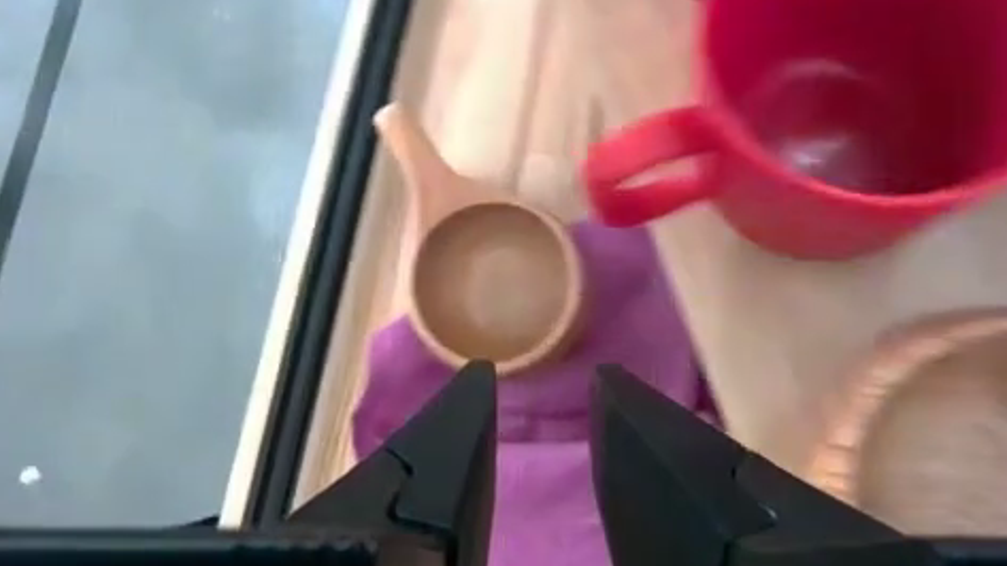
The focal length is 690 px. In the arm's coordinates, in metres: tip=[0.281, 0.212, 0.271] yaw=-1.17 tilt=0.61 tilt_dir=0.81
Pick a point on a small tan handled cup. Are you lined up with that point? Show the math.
Small tan handled cup: pixel (490, 281)
Spot straight below the gripper: (629, 408)
Offset right in the picture ≈ -0.083 m
Offset up in the picture ≈ 0.072 m
Picture right, in the arm's axes = (cos(yaw), sin(yaw)) = (cos(-1.17), sin(-1.17)) = (0.390, -0.921)
Picture up, in the arm's axes = (-sin(yaw), cos(yaw)) = (0.921, 0.390)
Move = offset right × picture right + offset up × picture up = -0.083 × (0.390, -0.921) + 0.072 × (0.921, 0.390) = (0.034, 0.105) m
Target = tip + move = (0.281, 0.212) + (0.034, 0.105) = (0.315, 0.317) m
Distance to move = √(0.034² + 0.105²) = 0.110 m
Lined up (within 0.02 m)? 0.110 ≥ 0.02, so no
